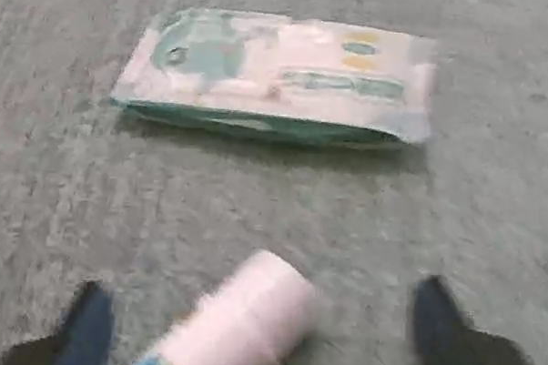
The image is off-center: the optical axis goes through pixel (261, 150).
**What would the coordinates of the wipes pack be in the camera's reference frame (x right, y down, z forward), in inches?**
0.1, -0.8, 6.4

